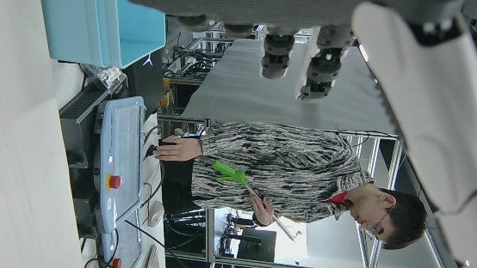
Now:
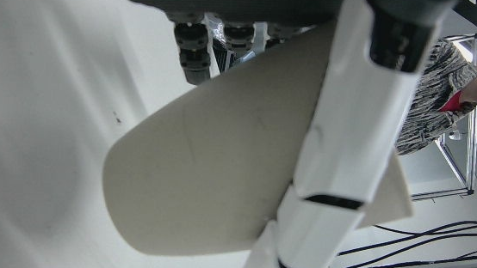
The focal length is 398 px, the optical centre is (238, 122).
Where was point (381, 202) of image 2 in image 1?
out of view
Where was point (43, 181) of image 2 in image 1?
out of view
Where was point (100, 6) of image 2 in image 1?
out of view
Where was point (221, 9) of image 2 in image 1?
on the gripper
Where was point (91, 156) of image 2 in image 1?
out of view
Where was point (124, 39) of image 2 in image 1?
out of view
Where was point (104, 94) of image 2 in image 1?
out of view
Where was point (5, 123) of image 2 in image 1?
out of view
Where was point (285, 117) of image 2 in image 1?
out of view
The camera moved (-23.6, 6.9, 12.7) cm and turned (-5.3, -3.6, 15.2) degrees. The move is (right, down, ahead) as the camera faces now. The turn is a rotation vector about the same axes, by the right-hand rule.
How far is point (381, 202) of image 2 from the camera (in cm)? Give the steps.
In image 1: out of view, so can't triangulate
Estimated depth ≈ 12.5 cm
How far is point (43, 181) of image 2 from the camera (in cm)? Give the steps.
In image 1: out of view, so can't triangulate
Estimated depth ≈ 19.6 cm
